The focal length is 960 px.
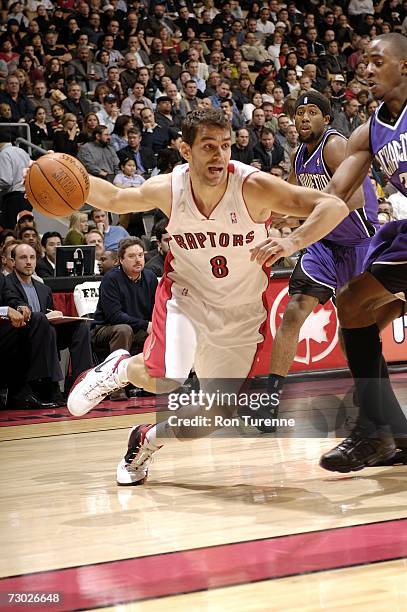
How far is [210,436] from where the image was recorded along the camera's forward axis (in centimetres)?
593

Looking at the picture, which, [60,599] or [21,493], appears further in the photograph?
[21,493]

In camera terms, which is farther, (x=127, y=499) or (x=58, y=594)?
(x=127, y=499)

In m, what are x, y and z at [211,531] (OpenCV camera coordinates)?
(0.03, 0.82, 3.49)

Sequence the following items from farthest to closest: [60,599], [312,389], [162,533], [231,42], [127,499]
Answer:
[231,42]
[312,389]
[127,499]
[162,533]
[60,599]

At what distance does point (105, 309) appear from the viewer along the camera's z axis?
781 centimetres

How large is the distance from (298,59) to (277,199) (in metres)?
13.2

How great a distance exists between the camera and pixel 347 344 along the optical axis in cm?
450

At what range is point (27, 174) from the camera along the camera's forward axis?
14.3 ft

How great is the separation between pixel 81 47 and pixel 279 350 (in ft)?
28.5

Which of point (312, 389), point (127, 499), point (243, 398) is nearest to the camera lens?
point (127, 499)

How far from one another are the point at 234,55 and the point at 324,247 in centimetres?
1029

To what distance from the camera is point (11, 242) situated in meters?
7.96

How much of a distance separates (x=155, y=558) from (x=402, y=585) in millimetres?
830

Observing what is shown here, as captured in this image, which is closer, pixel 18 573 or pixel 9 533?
pixel 18 573

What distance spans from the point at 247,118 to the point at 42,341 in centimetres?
739

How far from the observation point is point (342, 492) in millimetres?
4148

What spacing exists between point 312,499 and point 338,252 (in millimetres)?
2290

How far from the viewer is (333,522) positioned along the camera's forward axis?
356 cm

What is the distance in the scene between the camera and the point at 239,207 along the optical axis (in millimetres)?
4266

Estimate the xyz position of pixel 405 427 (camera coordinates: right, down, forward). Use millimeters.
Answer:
(977, 588, 4621)

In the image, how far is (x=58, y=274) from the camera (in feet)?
27.6

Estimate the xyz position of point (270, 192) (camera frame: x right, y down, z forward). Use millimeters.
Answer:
(290, -492, 4141)
